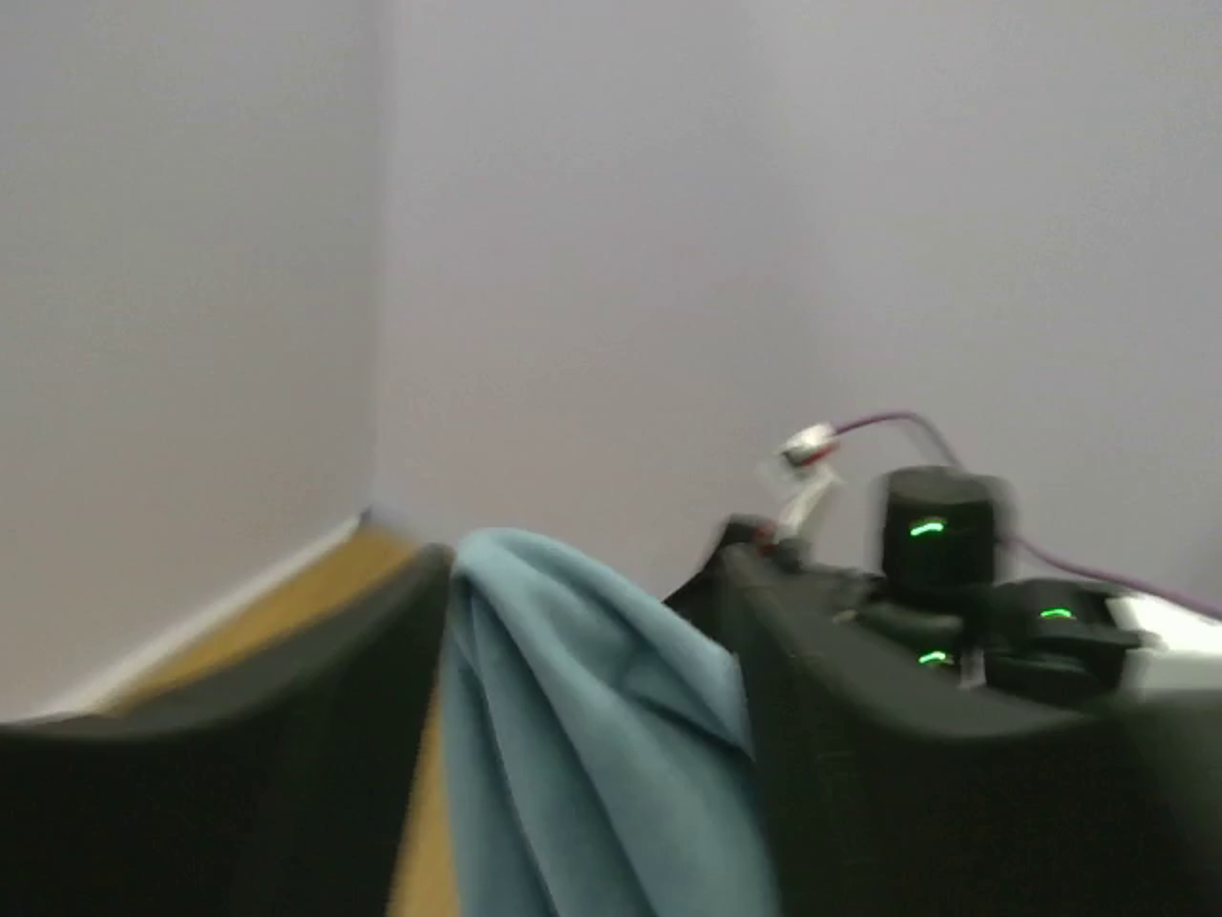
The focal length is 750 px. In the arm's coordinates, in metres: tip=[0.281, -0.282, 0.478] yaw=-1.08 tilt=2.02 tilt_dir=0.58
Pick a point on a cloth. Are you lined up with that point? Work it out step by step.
Cloth: at (592, 725)
Going straight down, the gripper lands at: (570, 632)
Gap right in the image ≈ 0.007 m
Gap up in the image ≈ -0.010 m
Image right, in the arm's axes = (cos(yaw), sin(yaw)) = (cos(-1.08), sin(-1.08)) = (0.471, -0.882)
Image up, in the arm's axes = (-sin(yaw), cos(yaw)) = (0.882, 0.471)
Move = gap right * image right + gap up * image up = 0.007 * (0.471, -0.882) + (-0.010) * (0.882, 0.471) = (-0.006, -0.011) m
Target = tip + move = (0.281, -0.282) + (-0.006, -0.011) = (0.275, -0.293) m
Distance to move = sqrt((-0.006)^2 + (-0.011)^2) = 0.013 m
Lined up (within 0.02 m)? 0.013 < 0.02, so yes
